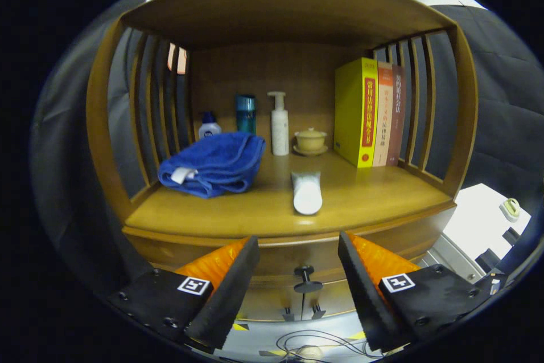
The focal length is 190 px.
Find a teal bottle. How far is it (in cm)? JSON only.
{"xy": [246, 113], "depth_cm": 44.2}
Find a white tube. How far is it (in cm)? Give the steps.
Position in the image: (306, 192)
Opposite edges: (293, 194), (321, 192)
Apparent span = sqrt((321 - 293)**2 + (194 - 192)**2) = 28 px
Actual span ~ 3.9 cm
Distance = focal length * actual span / apparent span = 190 * 3.9 / 28 = 26.5 cm
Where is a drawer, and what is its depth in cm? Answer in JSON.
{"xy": [293, 263], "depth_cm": 20.6}
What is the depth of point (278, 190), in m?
0.303
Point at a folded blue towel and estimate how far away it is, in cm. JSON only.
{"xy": [213, 163], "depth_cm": 27.9}
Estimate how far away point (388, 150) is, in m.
0.398
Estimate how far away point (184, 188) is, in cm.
27.1
